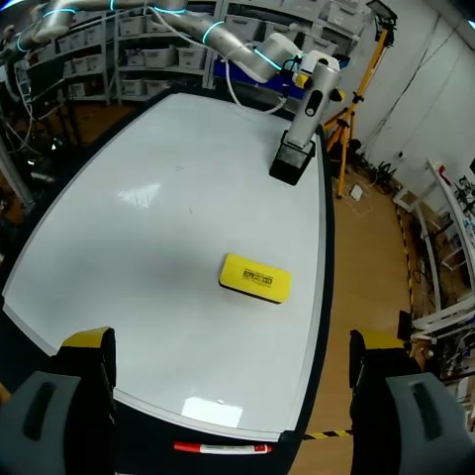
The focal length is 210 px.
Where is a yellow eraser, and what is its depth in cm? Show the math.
Pixel: (250, 277)
Edge pixels: (223, 268), (289, 290)
Span in the image = sqrt((289 - 223)^2 + (290 - 268)^2) = 70 px
Physical span: about 10.6 cm
Depth = focal length * physical span / span in the image = 210 * 10.6 / 70 = 31.8 cm
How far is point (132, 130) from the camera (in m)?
0.489
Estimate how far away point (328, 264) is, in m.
0.380
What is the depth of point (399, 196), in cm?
188.2
